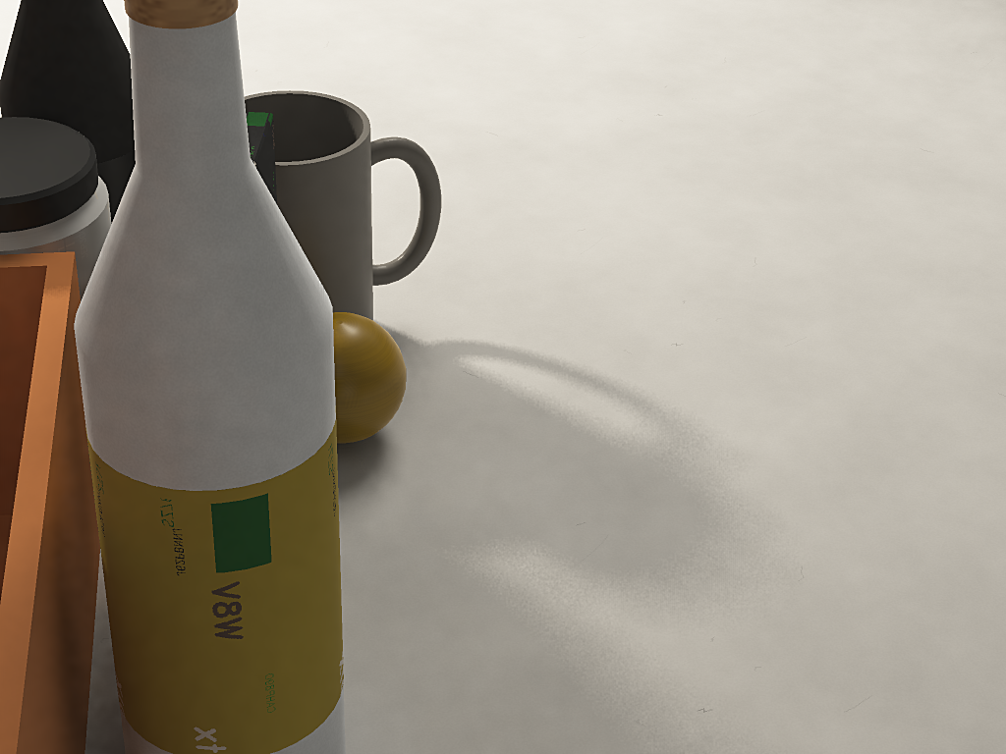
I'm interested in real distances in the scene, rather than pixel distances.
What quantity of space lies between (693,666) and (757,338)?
0.24 meters

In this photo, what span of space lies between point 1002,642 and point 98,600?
35.0cm

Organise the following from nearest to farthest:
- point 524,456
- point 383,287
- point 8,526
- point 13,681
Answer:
point 13,681, point 8,526, point 524,456, point 383,287

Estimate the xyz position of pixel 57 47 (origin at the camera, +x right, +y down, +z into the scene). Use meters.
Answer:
(-0.181, -0.134, 0.765)

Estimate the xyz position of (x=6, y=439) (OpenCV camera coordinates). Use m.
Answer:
(-0.198, 0.025, 0.749)

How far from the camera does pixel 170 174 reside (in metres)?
0.52

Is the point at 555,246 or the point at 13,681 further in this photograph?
the point at 555,246

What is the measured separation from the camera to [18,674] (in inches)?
20.64

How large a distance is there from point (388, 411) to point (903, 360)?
10.00 inches

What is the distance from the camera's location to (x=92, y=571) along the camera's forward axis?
2.375 ft

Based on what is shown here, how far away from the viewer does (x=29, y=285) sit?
712 millimetres

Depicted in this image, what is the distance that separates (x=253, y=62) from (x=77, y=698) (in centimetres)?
58.3

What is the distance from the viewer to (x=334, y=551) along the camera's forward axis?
0.60 metres

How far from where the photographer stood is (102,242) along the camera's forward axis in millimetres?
747

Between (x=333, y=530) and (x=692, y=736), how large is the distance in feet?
0.56

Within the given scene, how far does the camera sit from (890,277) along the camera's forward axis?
953 mm

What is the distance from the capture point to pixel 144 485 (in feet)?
1.80

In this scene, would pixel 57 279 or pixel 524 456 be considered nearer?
pixel 57 279

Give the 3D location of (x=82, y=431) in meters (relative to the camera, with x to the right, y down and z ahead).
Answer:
(-0.159, 0.021, 0.710)

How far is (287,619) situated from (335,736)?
0.07m

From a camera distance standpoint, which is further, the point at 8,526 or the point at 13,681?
the point at 8,526

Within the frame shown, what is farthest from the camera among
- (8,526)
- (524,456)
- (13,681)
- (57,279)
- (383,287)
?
(383,287)

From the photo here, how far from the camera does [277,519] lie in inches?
22.13
